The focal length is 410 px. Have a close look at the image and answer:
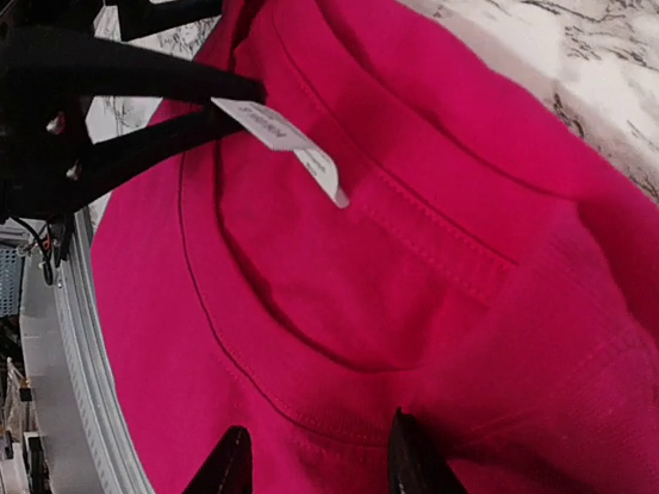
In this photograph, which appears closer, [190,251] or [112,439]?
[190,251]

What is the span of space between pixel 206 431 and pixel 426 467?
0.087 metres

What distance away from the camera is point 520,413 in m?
0.074

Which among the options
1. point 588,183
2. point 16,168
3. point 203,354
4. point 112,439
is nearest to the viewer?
point 588,183

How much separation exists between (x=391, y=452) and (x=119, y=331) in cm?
14.6

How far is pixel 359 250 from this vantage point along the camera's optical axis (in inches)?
4.03

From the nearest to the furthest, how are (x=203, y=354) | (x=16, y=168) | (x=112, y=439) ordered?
(x=16, y=168)
(x=203, y=354)
(x=112, y=439)

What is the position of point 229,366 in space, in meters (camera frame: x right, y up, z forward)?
(-0.031, -0.038, 0.124)

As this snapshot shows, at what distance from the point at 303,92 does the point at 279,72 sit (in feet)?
0.047

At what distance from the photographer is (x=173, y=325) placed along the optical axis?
0.480 ft

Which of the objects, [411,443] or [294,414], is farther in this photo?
[294,414]

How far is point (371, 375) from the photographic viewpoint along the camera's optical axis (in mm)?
96

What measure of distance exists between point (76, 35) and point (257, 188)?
72 millimetres

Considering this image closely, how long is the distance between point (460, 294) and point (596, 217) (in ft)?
0.110

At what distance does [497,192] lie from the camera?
0.269ft

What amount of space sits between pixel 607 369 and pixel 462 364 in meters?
0.031

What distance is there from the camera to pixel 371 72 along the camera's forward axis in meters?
0.104

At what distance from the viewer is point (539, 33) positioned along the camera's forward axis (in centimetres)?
9.0

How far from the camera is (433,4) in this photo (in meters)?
0.113

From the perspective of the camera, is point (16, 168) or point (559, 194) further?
point (16, 168)

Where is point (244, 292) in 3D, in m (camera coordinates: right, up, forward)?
(-0.026, -0.014, 0.123)

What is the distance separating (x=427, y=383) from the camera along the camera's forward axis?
0.087 m

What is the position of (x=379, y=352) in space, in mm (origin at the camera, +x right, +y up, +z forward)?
(12, -26, 97)
